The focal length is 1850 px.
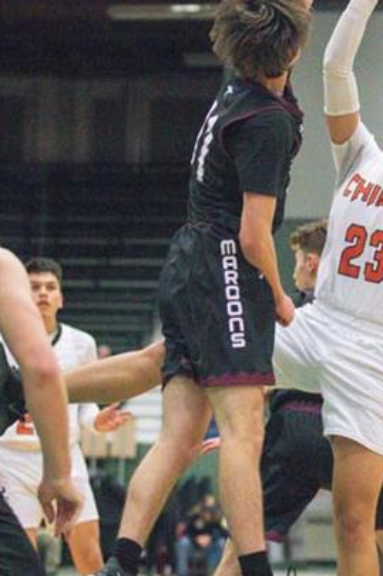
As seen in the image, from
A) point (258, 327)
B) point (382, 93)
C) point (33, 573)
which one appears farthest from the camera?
point (382, 93)

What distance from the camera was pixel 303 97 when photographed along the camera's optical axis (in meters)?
17.9

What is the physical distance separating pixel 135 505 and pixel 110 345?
20.1 m

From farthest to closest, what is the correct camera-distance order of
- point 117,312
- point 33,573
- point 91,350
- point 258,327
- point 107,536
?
point 117,312 → point 107,536 → point 91,350 → point 258,327 → point 33,573

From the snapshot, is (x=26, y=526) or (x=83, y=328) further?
(x=83, y=328)

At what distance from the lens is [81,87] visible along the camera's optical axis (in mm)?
27610

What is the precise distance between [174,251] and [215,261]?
0.23 meters

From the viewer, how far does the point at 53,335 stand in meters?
10.1

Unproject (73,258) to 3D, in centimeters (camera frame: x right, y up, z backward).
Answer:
(-171, 42, -2682)

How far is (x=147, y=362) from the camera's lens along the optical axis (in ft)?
20.8

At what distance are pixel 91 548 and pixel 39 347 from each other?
537 cm

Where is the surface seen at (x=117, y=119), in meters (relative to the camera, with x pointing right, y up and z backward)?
(-1.10, 2.51, -27.54)

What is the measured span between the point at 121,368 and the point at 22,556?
1570mm

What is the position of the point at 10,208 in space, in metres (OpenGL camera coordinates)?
(-2.60, 1.14, -26.66)

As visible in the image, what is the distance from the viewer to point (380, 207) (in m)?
6.40

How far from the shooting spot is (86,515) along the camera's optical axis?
33.3ft

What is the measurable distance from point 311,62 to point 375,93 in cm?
70

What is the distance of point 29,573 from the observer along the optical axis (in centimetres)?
485

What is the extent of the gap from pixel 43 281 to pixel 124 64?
1791 centimetres

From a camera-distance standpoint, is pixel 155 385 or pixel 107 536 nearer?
pixel 155 385

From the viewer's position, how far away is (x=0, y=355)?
5910 mm

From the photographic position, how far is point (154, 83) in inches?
1081

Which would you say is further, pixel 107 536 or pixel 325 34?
pixel 107 536
